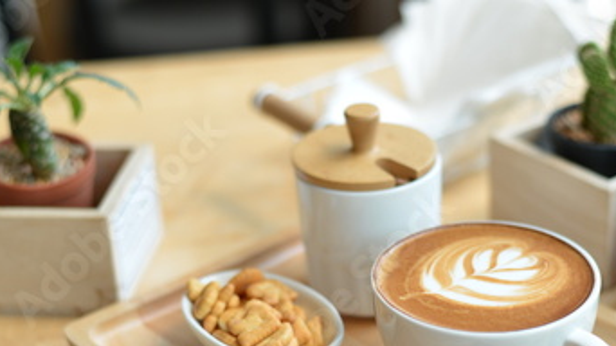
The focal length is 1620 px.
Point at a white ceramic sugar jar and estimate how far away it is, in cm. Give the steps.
Pixel: (362, 200)
Endpoints: (332, 301), (377, 109)
Size in the image = √((377 − 332)² + (301 − 109)²) = 197 px
Actual size ≈ 11.2 cm
Distance from the camera = focal length × actual size ÷ size in the image = 1620 × 11.2 ÷ 197 = 92.1 cm
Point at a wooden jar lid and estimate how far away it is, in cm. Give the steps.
Pixel: (364, 154)
Endpoints: (292, 155), (436, 150)
Size in the image = √((436 − 292)² + (155 − 150)²) = 144 px
Actual size ≈ 8.1 cm
Distance from the camera = focal length × actual size ÷ size in the image = 1620 × 8.1 ÷ 144 = 91.1 cm
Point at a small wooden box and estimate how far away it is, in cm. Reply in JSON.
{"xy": [53, 244], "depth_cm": 94.3}
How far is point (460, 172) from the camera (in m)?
1.102
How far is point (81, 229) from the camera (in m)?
0.936
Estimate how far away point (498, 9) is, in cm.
114.4
